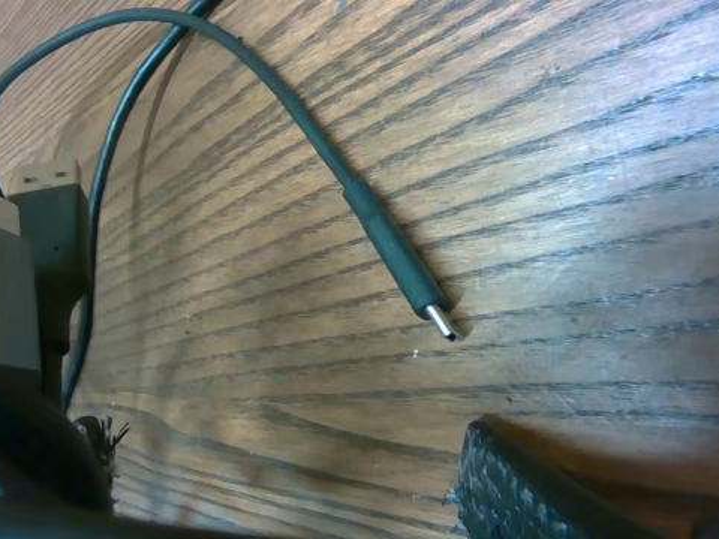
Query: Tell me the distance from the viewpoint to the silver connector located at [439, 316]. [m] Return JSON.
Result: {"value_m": 0.102}
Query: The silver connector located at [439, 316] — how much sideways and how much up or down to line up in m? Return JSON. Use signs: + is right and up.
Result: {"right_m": 0.031, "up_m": 0.019}
